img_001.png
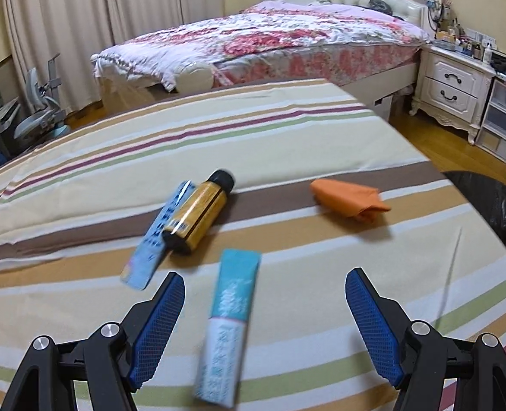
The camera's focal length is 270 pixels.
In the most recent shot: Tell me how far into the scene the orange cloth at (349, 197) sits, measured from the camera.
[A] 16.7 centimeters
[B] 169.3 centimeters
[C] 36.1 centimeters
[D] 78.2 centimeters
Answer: [A] 16.7 centimeters
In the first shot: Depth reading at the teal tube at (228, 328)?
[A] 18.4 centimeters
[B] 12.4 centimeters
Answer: [B] 12.4 centimeters
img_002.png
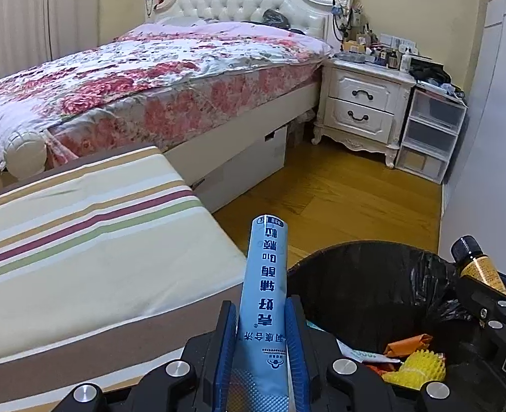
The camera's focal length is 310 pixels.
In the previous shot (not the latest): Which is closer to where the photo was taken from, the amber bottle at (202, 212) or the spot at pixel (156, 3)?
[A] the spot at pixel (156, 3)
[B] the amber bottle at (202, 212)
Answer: [B] the amber bottle at (202, 212)
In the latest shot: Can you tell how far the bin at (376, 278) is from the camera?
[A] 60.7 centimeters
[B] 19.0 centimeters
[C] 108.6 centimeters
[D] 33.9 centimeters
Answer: [D] 33.9 centimeters
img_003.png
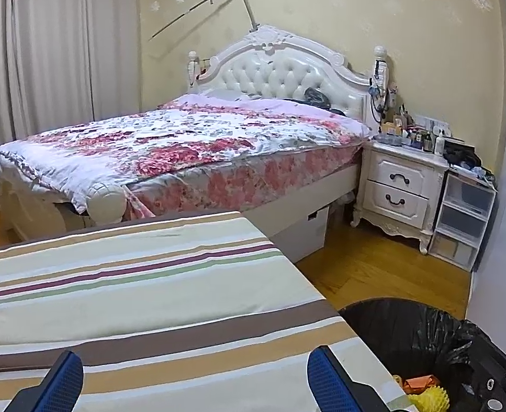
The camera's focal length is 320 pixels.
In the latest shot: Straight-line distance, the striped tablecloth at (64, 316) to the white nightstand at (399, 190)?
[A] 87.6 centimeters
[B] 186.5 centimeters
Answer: [B] 186.5 centimeters
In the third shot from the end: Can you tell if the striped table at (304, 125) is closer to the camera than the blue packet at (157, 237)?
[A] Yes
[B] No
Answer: [B] No
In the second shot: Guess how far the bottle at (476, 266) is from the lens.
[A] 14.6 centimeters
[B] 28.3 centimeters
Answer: [A] 14.6 centimeters
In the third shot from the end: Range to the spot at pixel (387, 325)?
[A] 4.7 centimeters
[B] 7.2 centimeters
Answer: [B] 7.2 centimeters
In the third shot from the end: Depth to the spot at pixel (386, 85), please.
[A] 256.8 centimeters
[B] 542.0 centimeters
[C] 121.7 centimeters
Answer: [C] 121.7 centimeters
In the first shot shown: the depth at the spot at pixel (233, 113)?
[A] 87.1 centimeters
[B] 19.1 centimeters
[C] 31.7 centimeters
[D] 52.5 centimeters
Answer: [C] 31.7 centimeters
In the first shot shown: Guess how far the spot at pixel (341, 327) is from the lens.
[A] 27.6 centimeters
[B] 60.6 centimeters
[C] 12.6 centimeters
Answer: [C] 12.6 centimeters
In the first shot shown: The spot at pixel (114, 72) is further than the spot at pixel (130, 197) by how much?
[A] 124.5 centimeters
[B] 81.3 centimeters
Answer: [B] 81.3 centimeters
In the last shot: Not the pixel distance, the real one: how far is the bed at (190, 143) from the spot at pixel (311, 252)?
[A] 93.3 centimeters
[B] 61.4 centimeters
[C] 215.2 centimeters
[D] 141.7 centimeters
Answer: [A] 93.3 centimeters
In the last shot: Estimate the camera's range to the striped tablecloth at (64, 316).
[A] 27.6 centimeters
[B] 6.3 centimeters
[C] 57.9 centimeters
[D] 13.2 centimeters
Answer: [A] 27.6 centimeters
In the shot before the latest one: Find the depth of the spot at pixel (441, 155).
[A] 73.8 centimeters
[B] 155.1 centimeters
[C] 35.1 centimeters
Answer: [B] 155.1 centimeters
